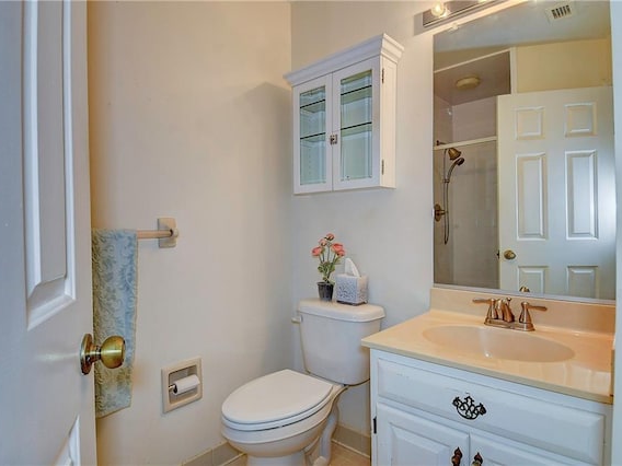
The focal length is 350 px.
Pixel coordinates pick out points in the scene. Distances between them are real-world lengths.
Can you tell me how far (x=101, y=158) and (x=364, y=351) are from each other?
4.28ft

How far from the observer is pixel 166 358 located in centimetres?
144

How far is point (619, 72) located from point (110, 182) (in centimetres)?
143

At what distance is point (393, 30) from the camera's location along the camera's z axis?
5.23 feet

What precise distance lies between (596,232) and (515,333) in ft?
1.37

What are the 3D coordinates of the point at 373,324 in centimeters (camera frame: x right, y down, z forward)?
(28, 41, 156)

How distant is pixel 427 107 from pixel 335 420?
1.49 m

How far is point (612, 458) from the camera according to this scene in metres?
0.61

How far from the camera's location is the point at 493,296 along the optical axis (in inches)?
53.4

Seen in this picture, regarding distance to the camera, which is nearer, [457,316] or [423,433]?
[423,433]

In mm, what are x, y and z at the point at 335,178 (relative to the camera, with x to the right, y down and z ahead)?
(115, -258, 1649)

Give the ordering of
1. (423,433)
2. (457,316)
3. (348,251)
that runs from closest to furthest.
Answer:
(423,433) → (457,316) → (348,251)

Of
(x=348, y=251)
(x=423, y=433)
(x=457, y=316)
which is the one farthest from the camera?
(x=348, y=251)

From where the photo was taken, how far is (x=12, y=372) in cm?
31

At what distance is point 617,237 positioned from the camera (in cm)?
59

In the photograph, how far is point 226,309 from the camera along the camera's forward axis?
1679 millimetres

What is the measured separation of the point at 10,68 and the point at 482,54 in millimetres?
1555

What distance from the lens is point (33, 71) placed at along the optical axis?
39 centimetres

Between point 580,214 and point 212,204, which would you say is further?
point 212,204

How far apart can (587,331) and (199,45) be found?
74.4 inches

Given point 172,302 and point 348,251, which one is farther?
point 348,251

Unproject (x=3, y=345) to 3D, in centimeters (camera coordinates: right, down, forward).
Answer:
(-27, 10, 30)

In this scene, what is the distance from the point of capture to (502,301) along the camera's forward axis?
51.0 inches
